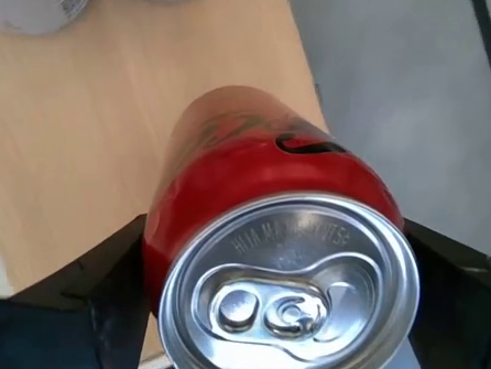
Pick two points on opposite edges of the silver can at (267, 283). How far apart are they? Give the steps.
True size ≈ 5.1 cm
Edge pixels: (165, 283), (418, 283)
Size in pixels = 418 - 165 = 253 px
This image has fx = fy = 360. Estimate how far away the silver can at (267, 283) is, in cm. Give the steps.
Distance from the camera = focal length * true size / size in pixels = 360 * 5.1 / 253 = 7.3 cm
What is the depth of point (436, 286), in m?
0.077
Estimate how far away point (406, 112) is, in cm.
108.2
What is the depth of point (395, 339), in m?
0.076
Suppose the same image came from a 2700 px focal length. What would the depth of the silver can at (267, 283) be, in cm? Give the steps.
Distance from the camera = focal length * true size / size in pixels = 2700 * 5.1 / 253 = 54.4 cm
